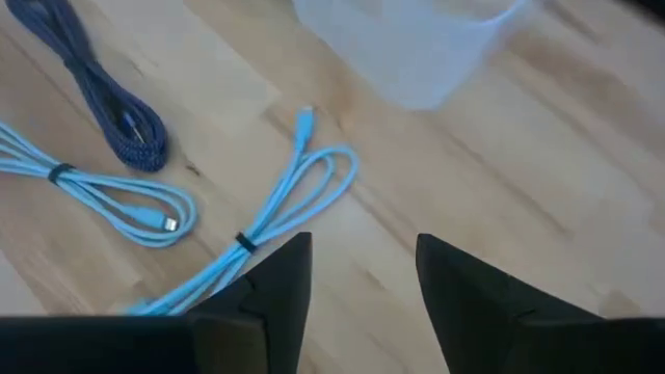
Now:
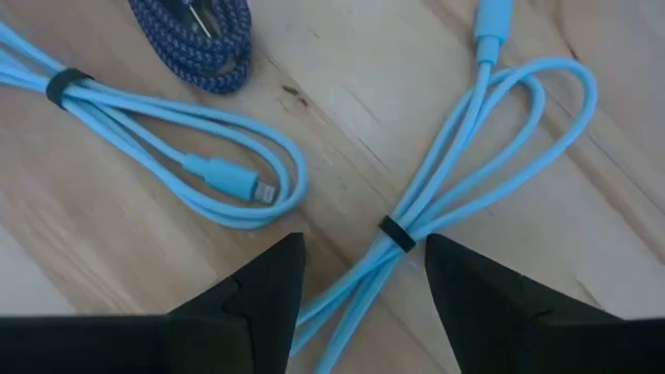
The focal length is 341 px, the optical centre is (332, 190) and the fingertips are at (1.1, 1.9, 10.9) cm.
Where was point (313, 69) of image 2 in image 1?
[203, 156]
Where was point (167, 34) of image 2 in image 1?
[119, 142]
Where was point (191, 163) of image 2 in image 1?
[128, 210]
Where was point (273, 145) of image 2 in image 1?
[177, 198]
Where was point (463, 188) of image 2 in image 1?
[285, 216]
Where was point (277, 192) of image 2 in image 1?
[178, 224]
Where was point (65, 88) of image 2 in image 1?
[59, 174]
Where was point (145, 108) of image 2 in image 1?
[104, 182]
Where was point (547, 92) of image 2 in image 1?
[333, 162]
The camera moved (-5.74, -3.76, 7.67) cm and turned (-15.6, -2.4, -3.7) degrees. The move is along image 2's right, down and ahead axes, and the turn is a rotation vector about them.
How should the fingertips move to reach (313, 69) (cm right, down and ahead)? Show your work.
In image 1: (203, 156)
Lens distortion: small
Corrected for the turn = (203, 156) rotated by (15.6, 2.4, 3.7) degrees = (216, 50)
Disparity in x = 216 − 313 = -97 px
Pixels from centre = 216 − 332 = -116 px
Depth = (focal length × move right − pixels from centre × move ahead) / disparity = (341 × (-5.74) − (-116) × 7.67) / (-97) = (-1957.34 − (-889.72)) / (-97) = -1067.62 / (-97) = 11.0 cm
Right of the camera = (x − centre x) × depth / focal length = (313 − 332) × 11.0 / 341 = -0.6 cm
Down from the camera = (y − centre y) × depth / focal length = (69 − 190) × 11.0 / 341 = -3.9 cm
From the fingertips = (right, down, depth) − fingertips = (-0.6, -3.9, 11.0) − (1.1, 1.9, 10.9) = (-1.7, -5.8, 0.1) cm
Would the fingertips close on that exact spot? no
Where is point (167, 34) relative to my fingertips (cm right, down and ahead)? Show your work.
In image 1: (119, 142)
Lens distortion: small
Corrected for the turn = (119, 142) rotated by (15.6, 2.4, 3.7) degrees = (128, 29)
Disparity in x = 128 − 167 = -39 px
Pixels from centre = 128 − 332 = -204 px
Depth = (focal length × move right − pixels from centre × move ahead) / disparity = (341 × (-5.74) − (-204) × 7.67) / (-39) = (-1957.34 − (-1564.68)) / (-39) = -392.66 / (-39) = 10.1 cm
Right of the camera = (x − centre x) × depth / focal length = (167 − 332) × 10.1 / 341 = -4.9 cm
Down from the camera = (y − centre y) × depth / focal length = (34 − 190) × 10.1 / 341 = -4.6 cm
From the fingertips = (right, down, depth) − fingertips = (-4.9, -4.6, 10.1) − (1.1, 1.9, 10.9) = (-6.0, -6.5, -0.8) cm
Would the fingertips close on that exact spot? no
